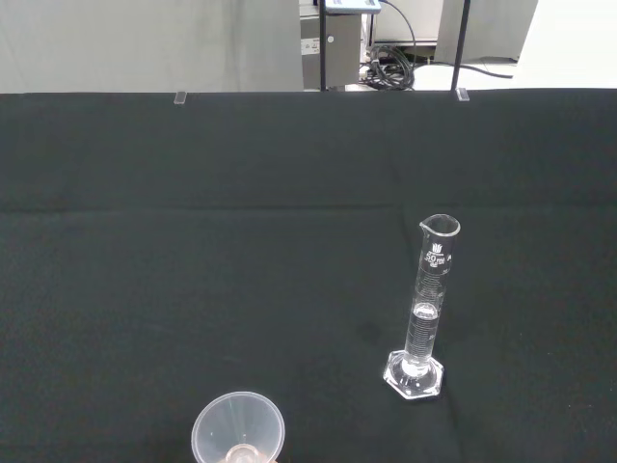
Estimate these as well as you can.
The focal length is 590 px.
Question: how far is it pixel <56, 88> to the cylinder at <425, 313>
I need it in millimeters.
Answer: About 1151 mm, straight-line.

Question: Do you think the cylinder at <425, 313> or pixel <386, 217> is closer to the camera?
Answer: It's the cylinder at <425, 313>.

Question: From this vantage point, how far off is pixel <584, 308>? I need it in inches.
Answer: 26 in, roughly.

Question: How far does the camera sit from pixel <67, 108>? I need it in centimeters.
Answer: Depth: 101 cm.

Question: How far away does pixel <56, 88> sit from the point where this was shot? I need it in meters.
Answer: Depth: 1.36 m.

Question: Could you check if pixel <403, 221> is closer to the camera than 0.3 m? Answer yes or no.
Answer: no

